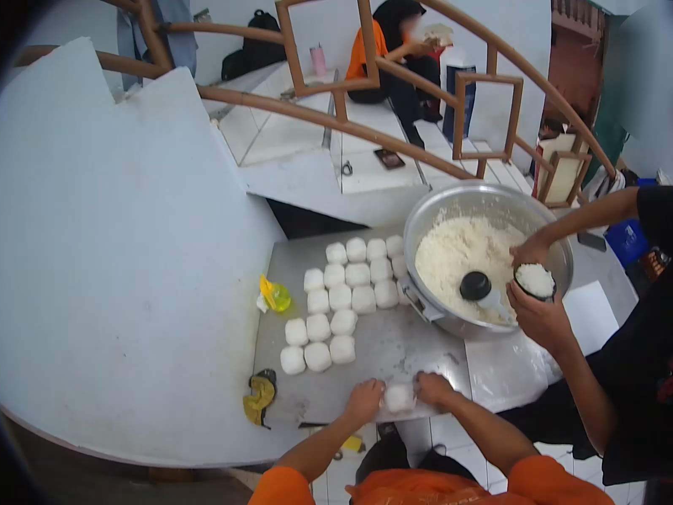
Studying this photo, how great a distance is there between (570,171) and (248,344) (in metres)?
1.532

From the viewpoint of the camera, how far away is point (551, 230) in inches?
18.98

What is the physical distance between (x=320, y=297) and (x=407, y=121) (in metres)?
1.067

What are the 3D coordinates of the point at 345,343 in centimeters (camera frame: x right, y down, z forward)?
(2.2, 26.6, 72.3)

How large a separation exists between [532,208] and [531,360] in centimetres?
46.4

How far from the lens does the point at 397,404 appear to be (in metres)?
0.569

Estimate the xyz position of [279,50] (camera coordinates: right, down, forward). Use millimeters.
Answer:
(-300, -934, 914)

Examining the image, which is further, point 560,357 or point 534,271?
point 534,271

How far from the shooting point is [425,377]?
22.38 inches

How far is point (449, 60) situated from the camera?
47.51 inches

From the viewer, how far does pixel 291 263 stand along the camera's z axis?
0.971m

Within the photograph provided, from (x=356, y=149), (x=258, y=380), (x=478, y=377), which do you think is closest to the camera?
(x=478, y=377)

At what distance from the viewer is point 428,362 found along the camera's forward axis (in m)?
0.668

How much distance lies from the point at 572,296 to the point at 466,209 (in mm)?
583

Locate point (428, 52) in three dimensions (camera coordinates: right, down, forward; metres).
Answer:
(0.496, -1.171, 1.092)

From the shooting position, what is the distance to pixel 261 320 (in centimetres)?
88.4

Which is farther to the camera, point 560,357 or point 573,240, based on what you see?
point 573,240

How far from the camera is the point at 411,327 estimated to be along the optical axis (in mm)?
750

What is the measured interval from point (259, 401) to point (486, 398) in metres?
0.665

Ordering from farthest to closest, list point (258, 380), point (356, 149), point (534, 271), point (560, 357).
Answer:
point (356, 149), point (258, 380), point (534, 271), point (560, 357)

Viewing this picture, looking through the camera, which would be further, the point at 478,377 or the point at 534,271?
the point at 478,377

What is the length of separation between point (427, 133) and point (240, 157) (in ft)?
3.563

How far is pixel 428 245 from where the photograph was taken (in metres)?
0.750
